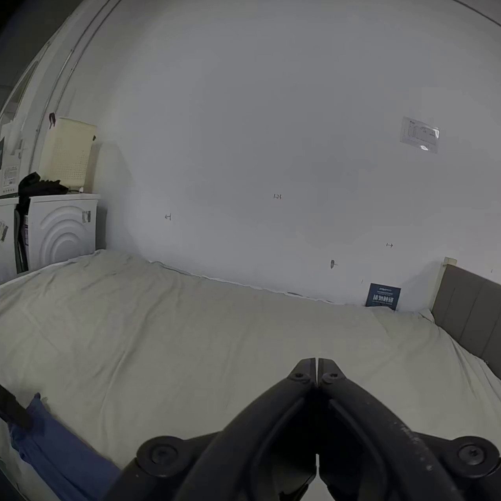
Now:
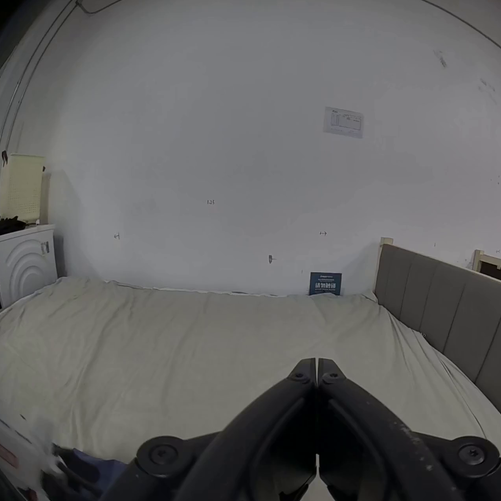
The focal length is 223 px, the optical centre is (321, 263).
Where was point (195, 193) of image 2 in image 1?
[261, 184]
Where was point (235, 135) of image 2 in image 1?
[310, 131]
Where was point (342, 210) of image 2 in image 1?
[410, 224]
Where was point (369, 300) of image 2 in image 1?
[426, 319]
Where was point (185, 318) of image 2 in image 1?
[241, 315]
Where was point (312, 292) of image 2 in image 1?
[369, 303]
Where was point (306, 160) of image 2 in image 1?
[381, 167]
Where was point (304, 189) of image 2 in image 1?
[375, 197]
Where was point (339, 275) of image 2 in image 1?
[398, 290]
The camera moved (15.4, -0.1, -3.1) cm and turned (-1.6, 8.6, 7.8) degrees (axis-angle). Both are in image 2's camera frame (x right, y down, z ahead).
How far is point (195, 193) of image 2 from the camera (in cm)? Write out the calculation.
Match in image 1: (261, 184)
Lens distortion: too large to triangulate
Depth by eye ≈ 102.5 cm
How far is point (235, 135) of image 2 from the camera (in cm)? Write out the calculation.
Match in image 1: (310, 131)
Lens distortion: too large to triangulate
Depth by eye ≈ 99.9 cm
